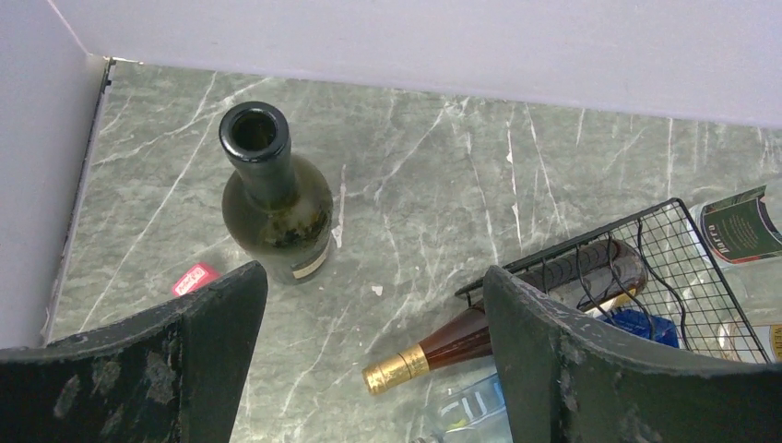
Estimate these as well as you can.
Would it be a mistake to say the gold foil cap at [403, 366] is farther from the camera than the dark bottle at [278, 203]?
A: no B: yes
A

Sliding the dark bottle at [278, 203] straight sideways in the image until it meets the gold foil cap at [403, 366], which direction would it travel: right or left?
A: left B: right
B

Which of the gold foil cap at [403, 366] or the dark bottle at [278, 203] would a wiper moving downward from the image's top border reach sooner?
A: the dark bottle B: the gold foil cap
A

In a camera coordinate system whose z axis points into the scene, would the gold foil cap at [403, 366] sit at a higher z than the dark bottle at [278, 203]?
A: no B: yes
B

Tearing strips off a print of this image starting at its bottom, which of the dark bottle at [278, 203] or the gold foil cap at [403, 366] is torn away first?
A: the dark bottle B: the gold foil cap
B

